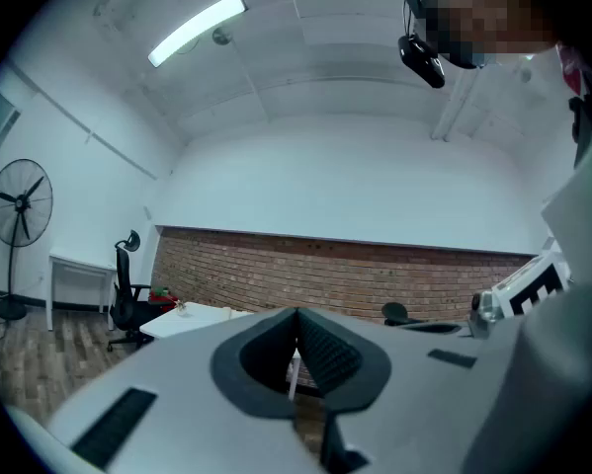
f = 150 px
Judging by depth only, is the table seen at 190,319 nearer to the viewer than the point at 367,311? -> yes
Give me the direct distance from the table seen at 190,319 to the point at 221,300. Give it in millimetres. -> 710
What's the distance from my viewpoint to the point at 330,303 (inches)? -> 44.8
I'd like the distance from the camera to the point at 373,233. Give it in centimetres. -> 108.8
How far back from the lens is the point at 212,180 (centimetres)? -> 163.3
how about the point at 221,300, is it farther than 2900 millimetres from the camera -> no
